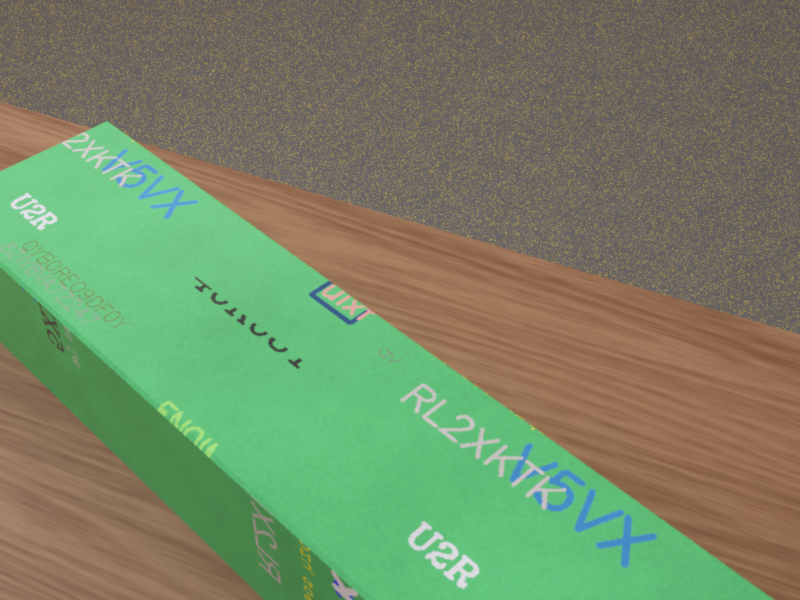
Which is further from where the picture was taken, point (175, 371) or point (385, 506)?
point (175, 371)

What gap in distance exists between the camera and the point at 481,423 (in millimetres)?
211

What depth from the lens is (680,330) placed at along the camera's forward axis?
0.281 metres

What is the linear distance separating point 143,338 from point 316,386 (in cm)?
3.8

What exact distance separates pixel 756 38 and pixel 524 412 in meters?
1.878

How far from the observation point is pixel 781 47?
195.2cm

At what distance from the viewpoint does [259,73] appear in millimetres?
1875

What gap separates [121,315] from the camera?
0.232 metres

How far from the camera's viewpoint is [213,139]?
5.696 feet

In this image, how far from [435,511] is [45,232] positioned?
0.114 metres

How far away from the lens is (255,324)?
23.0 cm

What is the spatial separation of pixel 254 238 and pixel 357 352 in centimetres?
4.2

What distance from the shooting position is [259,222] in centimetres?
31.1

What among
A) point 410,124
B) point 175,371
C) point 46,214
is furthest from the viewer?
point 410,124

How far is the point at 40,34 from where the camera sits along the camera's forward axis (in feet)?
6.431

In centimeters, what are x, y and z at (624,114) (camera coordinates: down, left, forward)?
(-29.8, -36.0, 179.7)

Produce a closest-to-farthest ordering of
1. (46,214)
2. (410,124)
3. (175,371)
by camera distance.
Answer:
(175,371)
(46,214)
(410,124)

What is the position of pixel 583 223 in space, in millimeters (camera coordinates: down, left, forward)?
(-109, -261, 1596)

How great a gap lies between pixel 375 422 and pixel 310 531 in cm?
2.7

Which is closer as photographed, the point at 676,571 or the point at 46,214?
the point at 676,571

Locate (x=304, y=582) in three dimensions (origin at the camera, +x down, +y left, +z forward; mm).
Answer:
(51, 17, 202)

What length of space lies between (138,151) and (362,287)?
66mm
